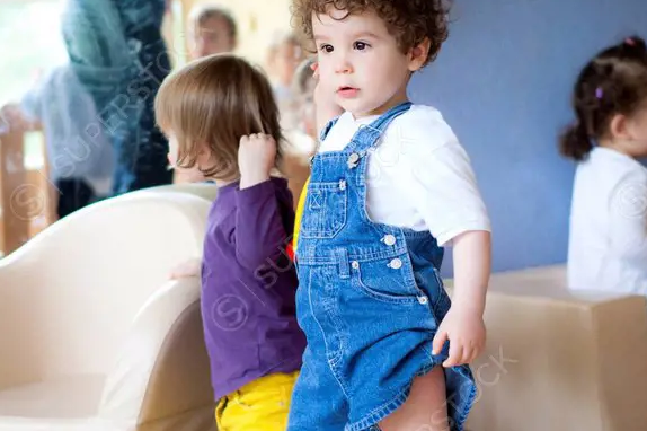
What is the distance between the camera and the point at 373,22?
2.47m

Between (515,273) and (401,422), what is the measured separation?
1.46m

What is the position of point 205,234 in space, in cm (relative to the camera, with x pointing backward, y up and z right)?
(-309, -4, -26)

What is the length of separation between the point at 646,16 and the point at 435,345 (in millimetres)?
2145

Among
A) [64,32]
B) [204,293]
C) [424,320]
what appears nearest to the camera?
[424,320]

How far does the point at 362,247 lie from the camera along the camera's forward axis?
2451mm

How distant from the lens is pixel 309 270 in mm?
2513

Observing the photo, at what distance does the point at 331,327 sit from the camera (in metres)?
2.49

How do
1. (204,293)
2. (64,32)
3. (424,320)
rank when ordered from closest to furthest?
(424,320)
(204,293)
(64,32)

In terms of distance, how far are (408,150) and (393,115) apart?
86 mm

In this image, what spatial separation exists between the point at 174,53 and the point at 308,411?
1535 mm

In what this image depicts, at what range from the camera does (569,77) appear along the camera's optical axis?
13.2ft

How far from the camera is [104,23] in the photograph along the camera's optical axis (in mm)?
3783

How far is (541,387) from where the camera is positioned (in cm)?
342

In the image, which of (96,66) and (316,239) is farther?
(96,66)

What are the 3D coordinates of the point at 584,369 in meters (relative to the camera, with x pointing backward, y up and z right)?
(-3.30, -0.38, 0.64)

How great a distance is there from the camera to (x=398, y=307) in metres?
2.43

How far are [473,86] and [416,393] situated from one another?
64.9 inches

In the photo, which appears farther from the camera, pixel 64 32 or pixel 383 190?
pixel 64 32

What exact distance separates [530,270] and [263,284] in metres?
1.23

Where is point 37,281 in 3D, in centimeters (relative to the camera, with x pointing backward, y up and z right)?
(-352, -17, -73)

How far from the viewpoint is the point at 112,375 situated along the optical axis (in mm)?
3060
